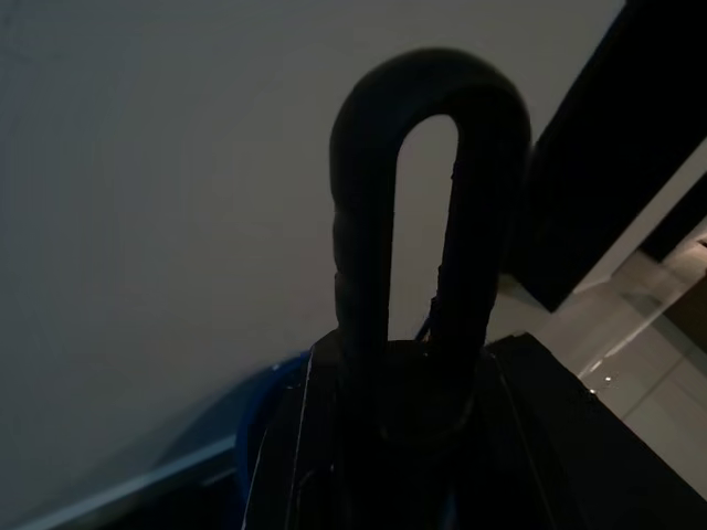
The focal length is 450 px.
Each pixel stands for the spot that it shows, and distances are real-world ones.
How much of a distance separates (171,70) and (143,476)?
0.577 meters

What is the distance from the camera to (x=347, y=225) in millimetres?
62

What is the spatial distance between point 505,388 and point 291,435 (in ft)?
0.114

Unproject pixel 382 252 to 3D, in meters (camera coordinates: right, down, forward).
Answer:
(0.004, -0.001, 0.062)

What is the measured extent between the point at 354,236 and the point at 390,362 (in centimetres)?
2.4

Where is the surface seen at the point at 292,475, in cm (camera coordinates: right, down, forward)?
(-0.8, 3.0, 6.1)

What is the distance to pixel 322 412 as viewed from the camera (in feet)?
0.227

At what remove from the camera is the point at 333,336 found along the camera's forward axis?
8.6 cm

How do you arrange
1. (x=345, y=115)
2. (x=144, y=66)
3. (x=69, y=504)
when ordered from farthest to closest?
(x=69, y=504), (x=144, y=66), (x=345, y=115)

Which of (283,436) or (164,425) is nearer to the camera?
(283,436)

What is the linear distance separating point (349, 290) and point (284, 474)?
27mm

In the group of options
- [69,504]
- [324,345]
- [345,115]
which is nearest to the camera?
[345,115]

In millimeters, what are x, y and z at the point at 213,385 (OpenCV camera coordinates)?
(-178, 162, 574)

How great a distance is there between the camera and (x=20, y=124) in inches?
10.23

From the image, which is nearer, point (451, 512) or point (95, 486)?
point (451, 512)

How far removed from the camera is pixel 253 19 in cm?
29.2

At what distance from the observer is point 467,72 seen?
0.057 metres

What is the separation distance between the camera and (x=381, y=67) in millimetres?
60

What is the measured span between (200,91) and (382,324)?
289mm

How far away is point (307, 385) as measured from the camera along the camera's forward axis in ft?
0.242

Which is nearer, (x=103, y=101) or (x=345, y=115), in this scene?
(x=345, y=115)

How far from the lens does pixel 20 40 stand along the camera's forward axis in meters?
0.234
